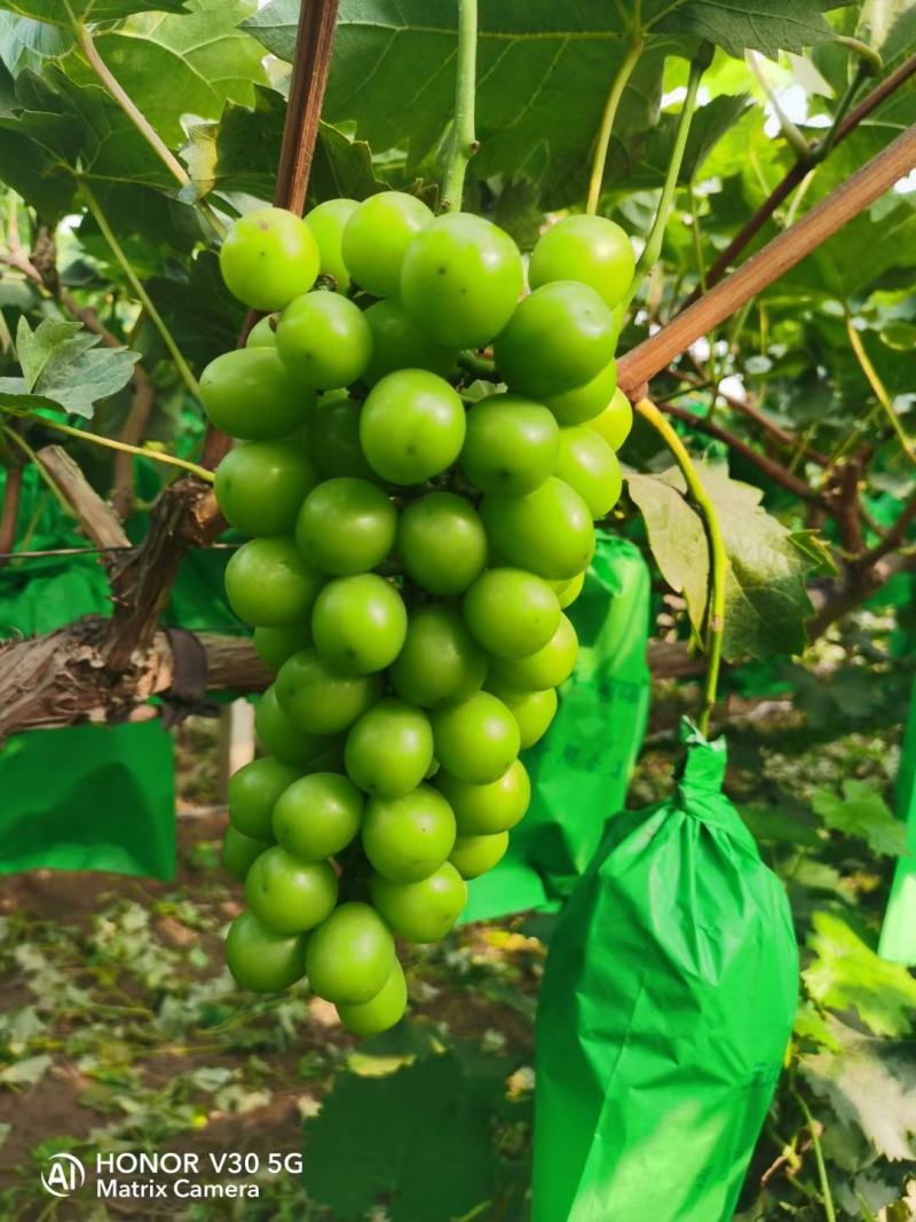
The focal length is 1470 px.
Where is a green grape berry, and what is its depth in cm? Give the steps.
Location: (462, 280)
Opposite edges: (459, 347), (463, 213)
Span in pixels = √((463 - 459)² + (347 - 213)²) = 134 px
Real span ≈ 2.9 cm
Depth = focal length · real span / span in pixels = 1470 · 2.9 / 134 = 31.8 cm
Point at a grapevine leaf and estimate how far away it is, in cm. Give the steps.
Location: (757, 573)
Opposite edges: (720, 466), (776, 652)
Span in pixels = √((776 - 720)² + (652 - 466)²) = 194 px
Real span ≈ 6.5 cm
Depth = focal length · real span / span in pixels = 1470 · 6.5 / 194 = 49.3 cm
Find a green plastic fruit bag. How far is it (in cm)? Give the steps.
Location: (579, 743)
Opposite edges: (528, 908), (638, 549)
Span in pixels = √((638 - 528)² + (908 - 549)²) = 375 px
Real span ≈ 13.8 cm
Depth = focal length · real span / span in pixels = 1470 · 13.8 / 375 = 54.1 cm
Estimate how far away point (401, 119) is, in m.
0.473
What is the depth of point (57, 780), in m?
0.607
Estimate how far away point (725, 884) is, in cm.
43.3
